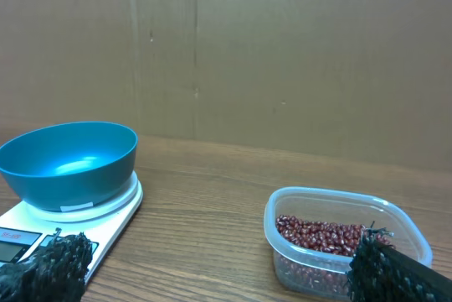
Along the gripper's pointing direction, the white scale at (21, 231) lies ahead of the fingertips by 18.0 cm.
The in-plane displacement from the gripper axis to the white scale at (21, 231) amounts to 24.5 cm to the left and 15.2 cm down.
